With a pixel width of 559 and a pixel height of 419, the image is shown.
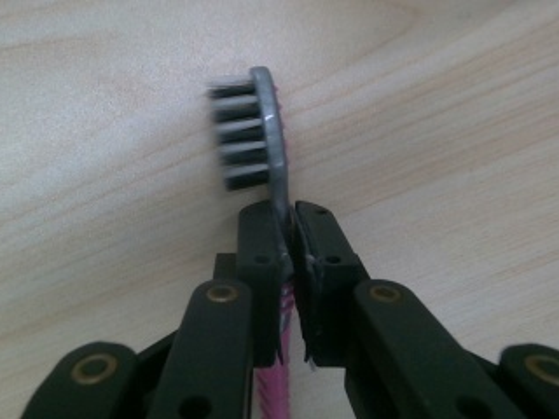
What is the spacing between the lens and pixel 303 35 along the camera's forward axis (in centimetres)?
10.4

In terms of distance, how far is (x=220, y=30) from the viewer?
0.099 m

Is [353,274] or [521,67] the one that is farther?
[521,67]

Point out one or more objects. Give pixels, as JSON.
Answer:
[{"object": "pink handle", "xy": [278, 384]}]

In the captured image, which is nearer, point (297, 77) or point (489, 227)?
point (297, 77)

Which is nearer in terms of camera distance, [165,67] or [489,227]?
[165,67]

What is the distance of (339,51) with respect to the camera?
10.8 centimetres

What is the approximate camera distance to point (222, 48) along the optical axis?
100mm

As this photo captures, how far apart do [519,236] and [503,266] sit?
0.036 ft

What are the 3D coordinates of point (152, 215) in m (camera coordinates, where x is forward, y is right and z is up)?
(0.103, -0.035, -0.002)

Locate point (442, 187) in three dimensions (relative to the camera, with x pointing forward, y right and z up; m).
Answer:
(0.122, 0.050, 0.007)

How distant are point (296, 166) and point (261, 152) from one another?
0.92 inches

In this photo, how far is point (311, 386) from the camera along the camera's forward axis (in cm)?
12.3

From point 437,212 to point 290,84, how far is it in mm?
60

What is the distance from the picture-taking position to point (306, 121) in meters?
0.108

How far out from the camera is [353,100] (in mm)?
111

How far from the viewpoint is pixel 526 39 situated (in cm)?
12.0

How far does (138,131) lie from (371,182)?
6.8cm
